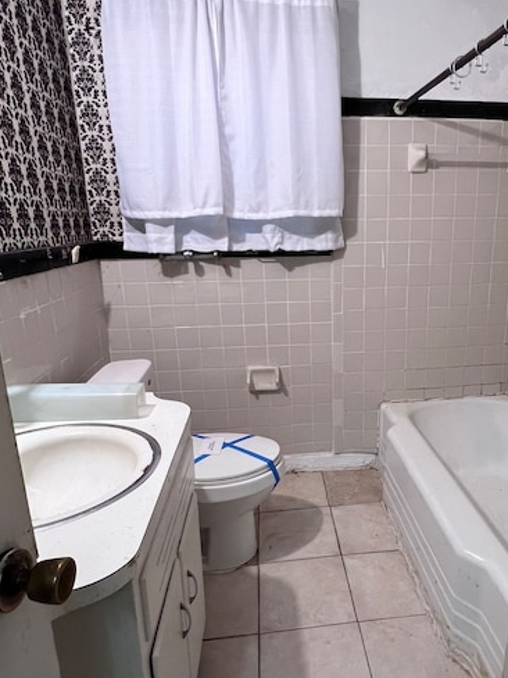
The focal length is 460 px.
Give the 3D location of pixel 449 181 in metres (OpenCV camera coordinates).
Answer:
(0.87, -0.69, 1.92)

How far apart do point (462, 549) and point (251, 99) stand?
1.72 metres

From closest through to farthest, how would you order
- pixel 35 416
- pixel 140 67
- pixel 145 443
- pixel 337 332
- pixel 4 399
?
pixel 4 399
pixel 145 443
pixel 35 416
pixel 140 67
pixel 337 332

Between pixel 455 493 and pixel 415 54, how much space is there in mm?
1743

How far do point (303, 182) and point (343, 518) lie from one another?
1.42 meters

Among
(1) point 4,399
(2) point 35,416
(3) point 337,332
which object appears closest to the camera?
(1) point 4,399

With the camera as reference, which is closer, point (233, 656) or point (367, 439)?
point (233, 656)

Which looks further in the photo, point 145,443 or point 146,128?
point 146,128

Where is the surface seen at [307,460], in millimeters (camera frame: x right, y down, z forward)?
(289, 615, 2270)

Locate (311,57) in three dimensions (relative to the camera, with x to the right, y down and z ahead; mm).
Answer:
(235, -1056, 1737)

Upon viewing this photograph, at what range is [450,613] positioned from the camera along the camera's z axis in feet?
4.17

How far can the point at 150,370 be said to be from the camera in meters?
2.02

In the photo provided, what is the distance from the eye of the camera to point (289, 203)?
1.85 m

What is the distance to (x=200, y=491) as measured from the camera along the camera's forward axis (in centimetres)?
153

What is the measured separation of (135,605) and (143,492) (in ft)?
0.62

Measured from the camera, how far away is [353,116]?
6.19ft

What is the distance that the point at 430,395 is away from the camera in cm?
214

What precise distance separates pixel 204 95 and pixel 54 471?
1391mm

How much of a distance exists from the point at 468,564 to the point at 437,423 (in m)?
0.93

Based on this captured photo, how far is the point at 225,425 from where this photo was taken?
7.29 ft

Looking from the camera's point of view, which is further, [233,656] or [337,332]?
[337,332]

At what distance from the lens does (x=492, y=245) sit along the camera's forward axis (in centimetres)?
197

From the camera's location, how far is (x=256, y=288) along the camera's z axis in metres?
2.06
